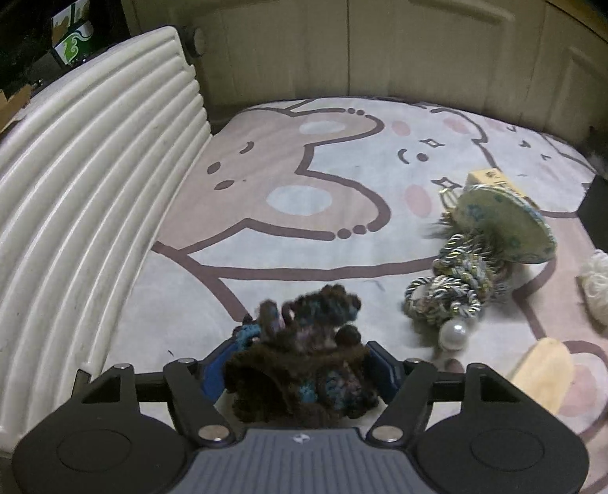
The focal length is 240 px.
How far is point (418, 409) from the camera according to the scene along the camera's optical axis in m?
0.054

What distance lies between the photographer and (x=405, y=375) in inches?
3.20

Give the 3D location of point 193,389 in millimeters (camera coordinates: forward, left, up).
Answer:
(65, 37, -47)

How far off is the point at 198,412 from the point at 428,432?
0.215 feet

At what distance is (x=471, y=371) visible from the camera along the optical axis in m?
0.070

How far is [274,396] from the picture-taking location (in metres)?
0.097

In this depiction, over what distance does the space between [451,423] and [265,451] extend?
0.052m

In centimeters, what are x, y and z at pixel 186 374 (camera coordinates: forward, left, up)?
(7.5, 4.4, -4.7)

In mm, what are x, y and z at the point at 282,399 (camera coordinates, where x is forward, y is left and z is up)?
(96, 10, -69)

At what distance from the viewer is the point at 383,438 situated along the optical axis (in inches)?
1.78

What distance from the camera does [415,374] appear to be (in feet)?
0.243

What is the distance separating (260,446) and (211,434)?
0.044 ft

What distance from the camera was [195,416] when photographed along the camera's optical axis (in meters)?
0.052

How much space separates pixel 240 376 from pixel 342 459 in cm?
7.2

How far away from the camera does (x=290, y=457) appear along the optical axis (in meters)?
0.042

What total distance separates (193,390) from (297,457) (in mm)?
42

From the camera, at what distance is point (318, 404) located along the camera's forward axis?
0.090 m

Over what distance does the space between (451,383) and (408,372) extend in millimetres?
19
